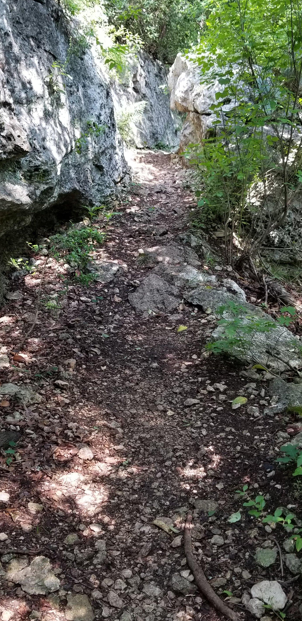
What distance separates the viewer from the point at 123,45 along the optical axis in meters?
9.59

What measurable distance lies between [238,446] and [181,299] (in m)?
2.61

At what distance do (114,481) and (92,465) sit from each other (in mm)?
203

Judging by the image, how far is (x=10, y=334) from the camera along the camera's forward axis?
453 cm

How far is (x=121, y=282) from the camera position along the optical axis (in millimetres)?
6014

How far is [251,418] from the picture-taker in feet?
11.8

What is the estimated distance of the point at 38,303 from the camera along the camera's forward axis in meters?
5.09

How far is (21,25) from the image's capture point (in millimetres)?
5417

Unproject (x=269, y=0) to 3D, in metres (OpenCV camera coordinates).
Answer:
(1.23, -3.21, 4.81)

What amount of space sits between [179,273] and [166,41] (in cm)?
1333

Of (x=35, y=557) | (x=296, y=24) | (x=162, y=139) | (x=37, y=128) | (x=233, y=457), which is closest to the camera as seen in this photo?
(x=35, y=557)

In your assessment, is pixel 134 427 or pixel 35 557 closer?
pixel 35 557

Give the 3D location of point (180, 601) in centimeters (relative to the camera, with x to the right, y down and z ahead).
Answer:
(14, 143, 239)

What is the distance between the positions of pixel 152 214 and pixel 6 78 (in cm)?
351

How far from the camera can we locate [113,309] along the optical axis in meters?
5.46

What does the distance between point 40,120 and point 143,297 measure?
2.50 m

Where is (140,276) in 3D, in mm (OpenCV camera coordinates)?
(-147, -450, 6154)

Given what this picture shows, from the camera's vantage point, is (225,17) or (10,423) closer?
(10,423)

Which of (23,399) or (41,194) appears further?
(41,194)

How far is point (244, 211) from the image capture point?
6.66 m

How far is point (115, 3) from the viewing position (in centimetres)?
870

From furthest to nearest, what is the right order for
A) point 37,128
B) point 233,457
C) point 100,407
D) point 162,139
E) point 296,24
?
point 162,139, point 37,128, point 296,24, point 100,407, point 233,457

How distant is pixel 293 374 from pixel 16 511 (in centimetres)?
249
